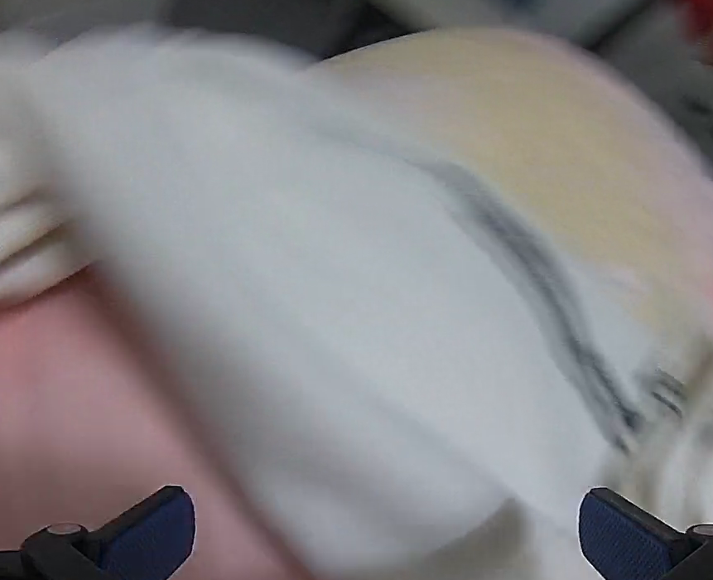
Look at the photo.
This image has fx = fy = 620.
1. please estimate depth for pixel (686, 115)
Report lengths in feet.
4.4 ft
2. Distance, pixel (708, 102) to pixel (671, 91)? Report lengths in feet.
0.4 ft
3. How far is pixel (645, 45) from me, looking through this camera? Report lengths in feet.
4.8 ft
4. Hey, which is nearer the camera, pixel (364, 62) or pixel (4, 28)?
pixel (364, 62)
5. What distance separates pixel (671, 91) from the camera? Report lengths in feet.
4.6 ft
